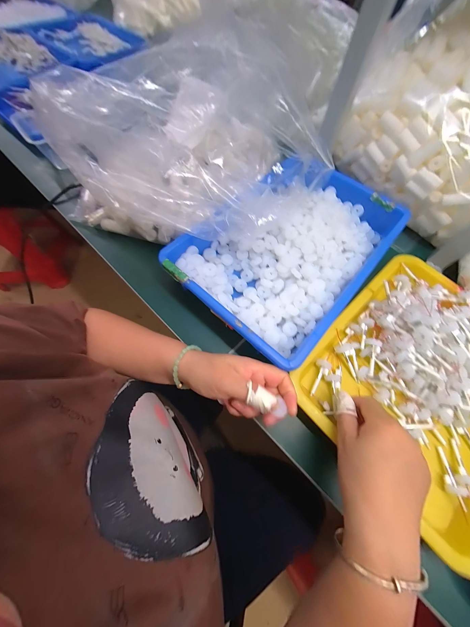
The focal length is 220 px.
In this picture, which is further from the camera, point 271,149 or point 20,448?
point 271,149

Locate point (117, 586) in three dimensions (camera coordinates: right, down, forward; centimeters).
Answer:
(-9.3, 21.3, 18.3)

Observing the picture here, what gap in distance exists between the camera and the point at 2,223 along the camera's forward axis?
79.7 cm

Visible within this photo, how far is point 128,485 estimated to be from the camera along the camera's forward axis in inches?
8.74

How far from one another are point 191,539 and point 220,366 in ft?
0.550

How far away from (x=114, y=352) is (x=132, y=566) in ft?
0.674

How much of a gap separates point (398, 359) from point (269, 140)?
1.296ft

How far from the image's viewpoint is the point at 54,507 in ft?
0.590

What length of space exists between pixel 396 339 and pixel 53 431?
392mm

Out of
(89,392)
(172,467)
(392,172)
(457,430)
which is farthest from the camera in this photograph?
(392,172)

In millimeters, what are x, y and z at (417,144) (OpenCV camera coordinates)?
(297, -278, 339)

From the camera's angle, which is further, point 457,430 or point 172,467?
point 457,430

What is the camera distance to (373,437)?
208 millimetres

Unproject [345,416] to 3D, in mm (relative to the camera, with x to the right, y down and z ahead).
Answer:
(125, 113, 249)

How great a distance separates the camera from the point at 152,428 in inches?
10.53

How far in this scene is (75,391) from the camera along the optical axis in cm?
21.9

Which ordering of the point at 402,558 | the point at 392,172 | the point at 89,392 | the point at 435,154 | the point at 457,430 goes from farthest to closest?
the point at 392,172
the point at 435,154
the point at 457,430
the point at 89,392
the point at 402,558

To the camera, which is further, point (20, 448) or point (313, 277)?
point (313, 277)

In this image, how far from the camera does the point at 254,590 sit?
0.407 metres

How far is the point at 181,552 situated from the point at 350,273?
0.387 m

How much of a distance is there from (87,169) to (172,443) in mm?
352

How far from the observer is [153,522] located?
0.717 ft

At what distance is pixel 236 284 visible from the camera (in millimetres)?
357
